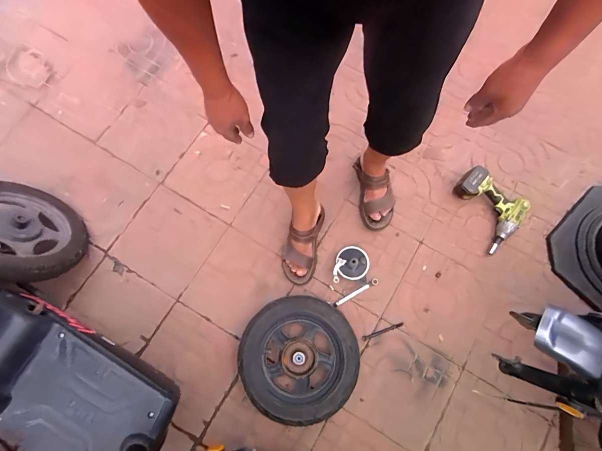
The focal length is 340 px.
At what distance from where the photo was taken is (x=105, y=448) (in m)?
0.737

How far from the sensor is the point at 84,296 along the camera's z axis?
3.601 ft

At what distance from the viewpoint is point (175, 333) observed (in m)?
1.085

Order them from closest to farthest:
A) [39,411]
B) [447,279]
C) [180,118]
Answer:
[39,411], [447,279], [180,118]

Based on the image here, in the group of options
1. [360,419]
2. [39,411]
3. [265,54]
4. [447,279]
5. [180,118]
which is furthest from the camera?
[180,118]

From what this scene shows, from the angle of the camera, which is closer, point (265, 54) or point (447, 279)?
point (265, 54)

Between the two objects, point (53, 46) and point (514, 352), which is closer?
point (514, 352)

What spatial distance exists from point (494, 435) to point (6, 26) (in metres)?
2.358

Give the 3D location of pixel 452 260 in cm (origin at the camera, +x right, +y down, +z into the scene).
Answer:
(50.9, 11.9, 114.6)

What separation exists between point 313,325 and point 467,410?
0.524m

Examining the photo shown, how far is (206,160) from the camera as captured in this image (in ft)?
4.073

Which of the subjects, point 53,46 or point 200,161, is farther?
point 53,46

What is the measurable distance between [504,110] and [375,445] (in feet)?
3.134

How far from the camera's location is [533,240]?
116.7cm

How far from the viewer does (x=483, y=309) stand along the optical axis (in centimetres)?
110.6

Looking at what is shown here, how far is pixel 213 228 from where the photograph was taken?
1.181m

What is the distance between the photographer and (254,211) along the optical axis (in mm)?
1175

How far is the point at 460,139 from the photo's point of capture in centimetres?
129.0

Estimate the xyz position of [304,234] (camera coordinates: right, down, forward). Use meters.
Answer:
(0.010, 0.028, 1.075)

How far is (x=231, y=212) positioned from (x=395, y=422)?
84.5cm

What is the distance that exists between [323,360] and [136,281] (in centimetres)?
65.9

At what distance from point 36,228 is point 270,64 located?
2.946 feet

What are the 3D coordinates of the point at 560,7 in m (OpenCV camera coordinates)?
(0.339, -0.284, 0.444)
